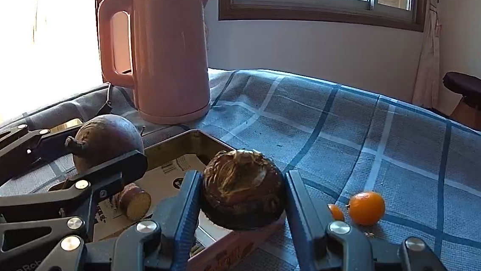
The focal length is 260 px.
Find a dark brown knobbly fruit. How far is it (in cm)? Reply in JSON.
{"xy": [243, 186], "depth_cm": 10.4}
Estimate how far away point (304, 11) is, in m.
1.298
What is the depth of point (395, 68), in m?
1.813
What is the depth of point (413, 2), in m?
1.715
